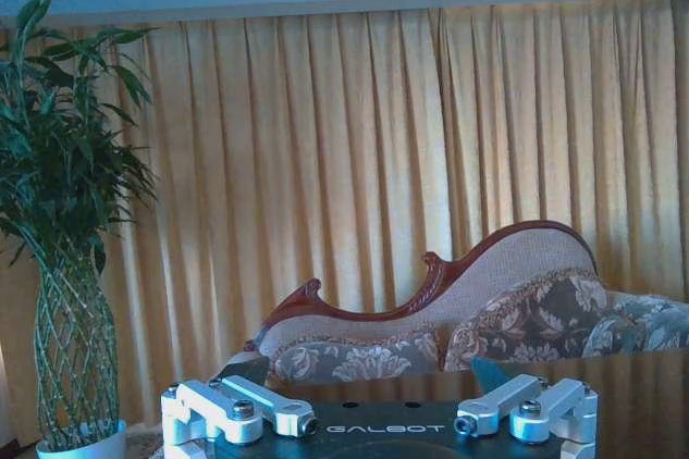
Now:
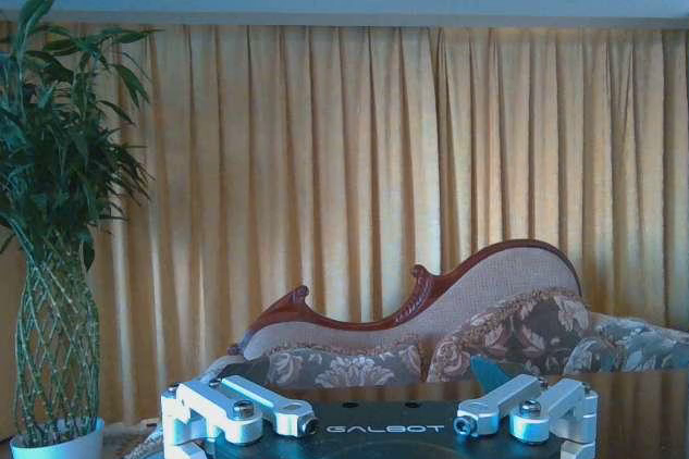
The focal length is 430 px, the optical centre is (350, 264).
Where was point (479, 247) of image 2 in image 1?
[491, 231]
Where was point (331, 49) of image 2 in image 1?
[330, 37]
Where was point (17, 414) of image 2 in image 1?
[41, 420]
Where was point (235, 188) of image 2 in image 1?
[241, 184]
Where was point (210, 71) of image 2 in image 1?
[209, 67]
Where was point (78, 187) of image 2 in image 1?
[86, 192]
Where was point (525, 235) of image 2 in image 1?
[537, 216]
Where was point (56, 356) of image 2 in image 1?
[74, 361]
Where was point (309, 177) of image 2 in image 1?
[315, 169]
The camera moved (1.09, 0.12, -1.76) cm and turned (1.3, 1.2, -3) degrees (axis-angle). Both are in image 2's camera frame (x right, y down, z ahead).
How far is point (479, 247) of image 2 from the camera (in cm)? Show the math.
Match in image 1: (491, 231)
Lens distortion: small
With the camera's turn undone = (491, 231) rotated by (-1.3, -1.2, 3) degrees = (482, 248)
Parallax in x = 482 − 479 = 3 px, too small to triangulate
Depth ≈ 262.2 cm
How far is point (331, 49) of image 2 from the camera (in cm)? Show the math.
Match in image 1: (330, 37)
Lens distortion: small
With the camera's turn undone = (330, 37) rotated by (-1.3, -1.2, 3) degrees = (333, 48)
Parallax in x = 333 − 331 = 2 px, too small to triangulate
Depth ≈ 249.5 cm
